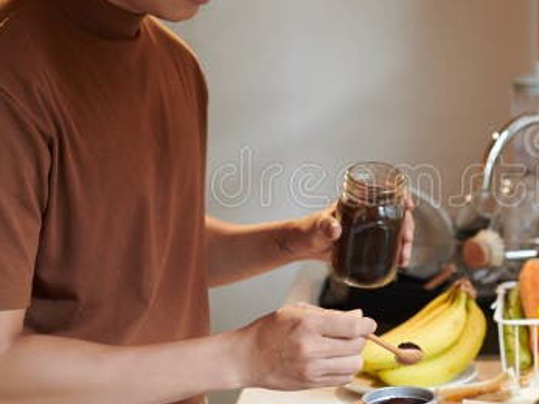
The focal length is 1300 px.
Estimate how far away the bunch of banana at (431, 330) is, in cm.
207.4
